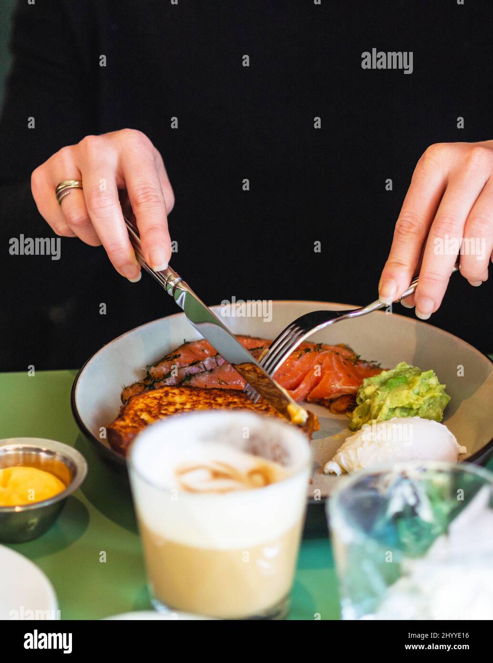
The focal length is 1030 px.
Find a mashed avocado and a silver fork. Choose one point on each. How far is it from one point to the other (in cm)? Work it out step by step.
Mashed avocado: pixel (399, 396), depth ≈ 63.2 cm
Silver fork: pixel (309, 329), depth ≈ 65.3 cm
Difference in the image plane ≈ 6.8 cm
Depth difference = 65.3 - 63.2 = 2.1 cm
Straight-line distance = √(difference in the image plane² + depth difference²) = √(6.8² + 2.1²) = 7.1 cm
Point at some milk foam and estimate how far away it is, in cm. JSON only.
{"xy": [219, 508], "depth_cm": 41.4}
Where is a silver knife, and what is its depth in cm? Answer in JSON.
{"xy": [221, 336], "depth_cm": 60.9}
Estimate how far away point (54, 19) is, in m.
0.840
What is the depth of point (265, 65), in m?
0.845
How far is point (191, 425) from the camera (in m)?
0.444
